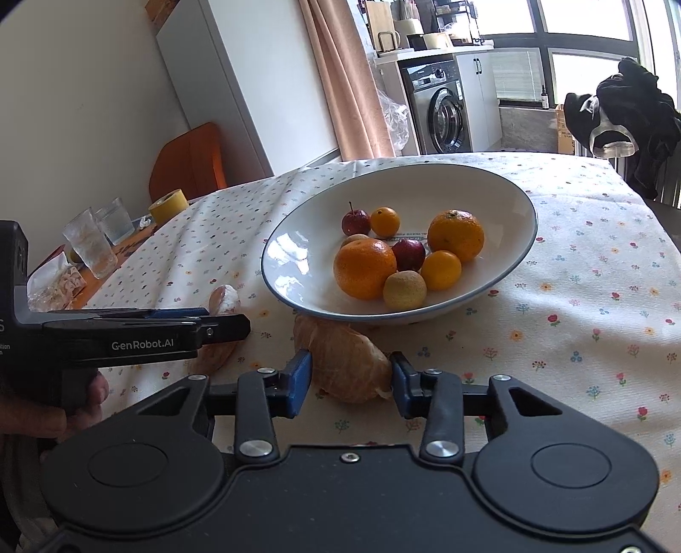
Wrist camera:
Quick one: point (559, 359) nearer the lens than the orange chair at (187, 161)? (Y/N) Y
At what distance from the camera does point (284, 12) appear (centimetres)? approx. 84 cm
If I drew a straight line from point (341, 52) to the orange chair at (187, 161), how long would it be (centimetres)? approx. 76 cm
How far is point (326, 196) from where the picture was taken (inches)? approx. 12 in
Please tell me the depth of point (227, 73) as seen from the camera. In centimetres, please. approx. 83 cm
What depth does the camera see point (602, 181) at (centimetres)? approx. 27 cm
